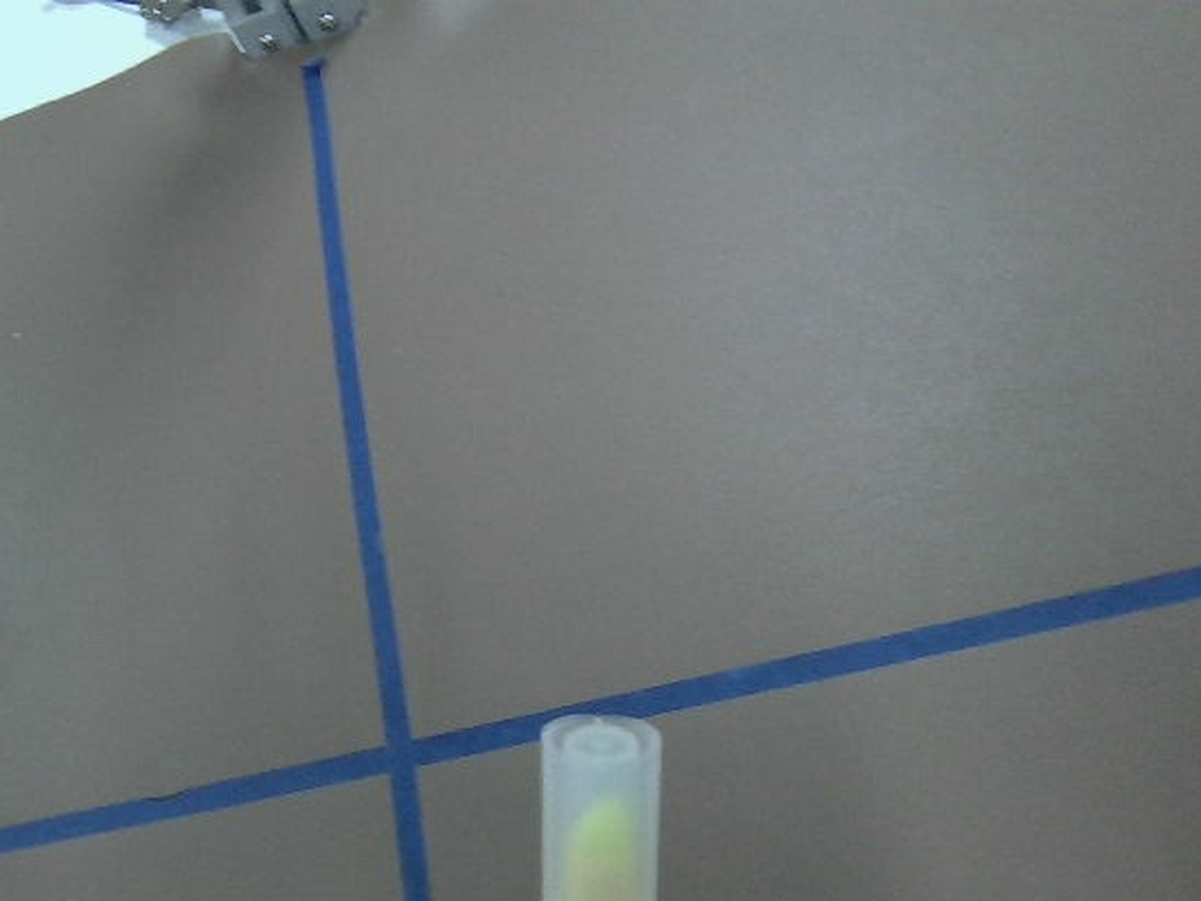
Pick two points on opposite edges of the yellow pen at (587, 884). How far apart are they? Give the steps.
Real span ≈ 1.6 cm
Edges: (544, 884), (656, 884)
Span in pixels = 656 − 544 = 112 px
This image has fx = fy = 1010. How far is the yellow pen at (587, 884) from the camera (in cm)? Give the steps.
Depth = focal length × real span ÷ span in pixels = 1010 × 1.6 ÷ 112 = 14.4 cm
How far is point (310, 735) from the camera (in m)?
0.398
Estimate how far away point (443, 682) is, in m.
0.391
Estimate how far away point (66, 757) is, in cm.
42.3
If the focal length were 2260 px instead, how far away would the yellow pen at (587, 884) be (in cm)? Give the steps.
Depth = focal length × real span ÷ span in pixels = 2260 × 1.6 ÷ 112 = 32.3 cm
